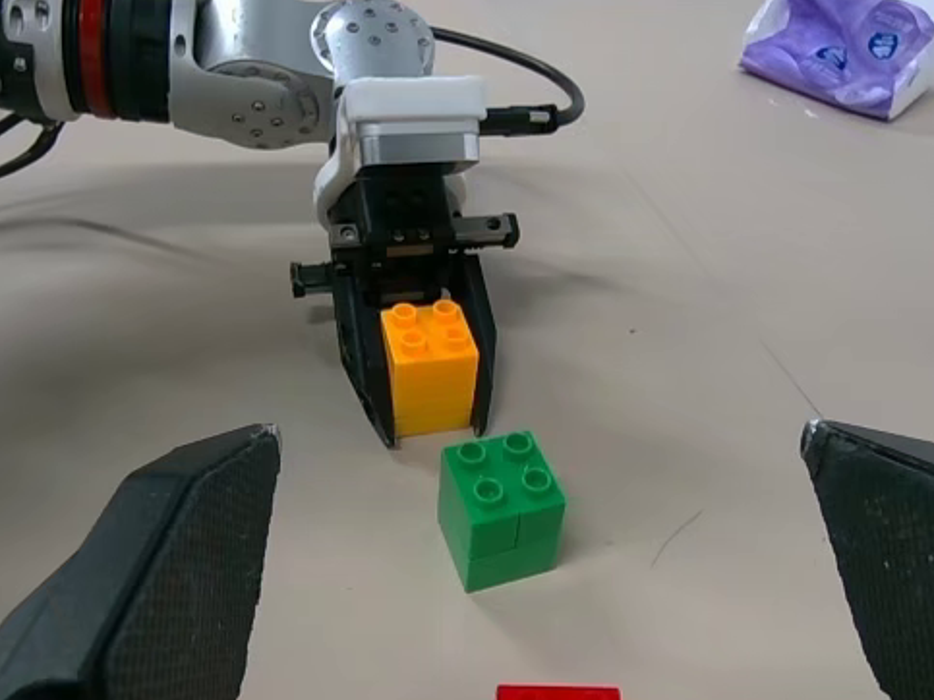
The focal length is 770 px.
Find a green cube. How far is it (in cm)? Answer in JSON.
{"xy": [503, 499], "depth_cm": 22.4}
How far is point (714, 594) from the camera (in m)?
0.239
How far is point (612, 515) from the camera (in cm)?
25.9
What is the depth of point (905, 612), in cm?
8.0
